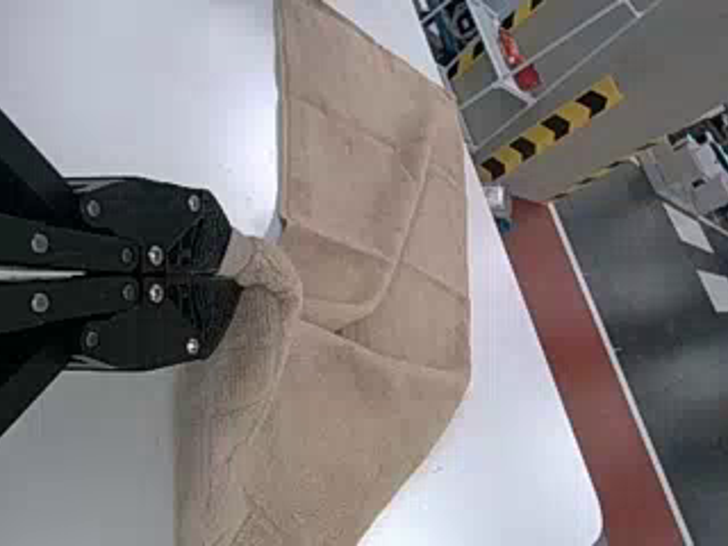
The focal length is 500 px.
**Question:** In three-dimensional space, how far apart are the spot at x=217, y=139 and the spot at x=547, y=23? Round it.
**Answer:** Looks like 2.4 m.

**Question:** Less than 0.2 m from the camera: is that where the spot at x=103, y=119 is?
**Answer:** No.

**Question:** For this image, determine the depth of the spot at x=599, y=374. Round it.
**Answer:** Estimated at 2.6 m.

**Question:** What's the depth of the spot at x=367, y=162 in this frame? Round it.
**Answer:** Depth: 0.6 m.

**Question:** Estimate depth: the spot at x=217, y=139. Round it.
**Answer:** Somewhere near 0.4 m.

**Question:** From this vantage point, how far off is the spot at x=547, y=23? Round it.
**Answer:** About 2.3 m.

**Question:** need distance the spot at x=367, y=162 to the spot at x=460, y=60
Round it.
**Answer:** Estimated: 2.4 m.

